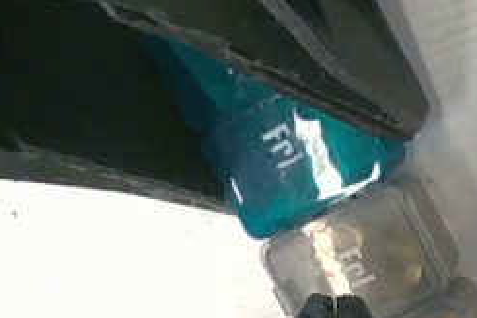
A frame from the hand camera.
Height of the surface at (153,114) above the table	3.2cm
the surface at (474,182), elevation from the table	0.0cm
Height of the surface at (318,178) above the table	2.5cm
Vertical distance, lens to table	17.6cm
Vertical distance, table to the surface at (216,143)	2.4cm
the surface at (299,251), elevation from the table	2.3cm
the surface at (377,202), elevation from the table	2.0cm
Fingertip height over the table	4.7cm
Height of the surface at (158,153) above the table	3.6cm
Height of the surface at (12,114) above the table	6.7cm
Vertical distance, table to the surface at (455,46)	0.0cm
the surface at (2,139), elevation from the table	7.1cm
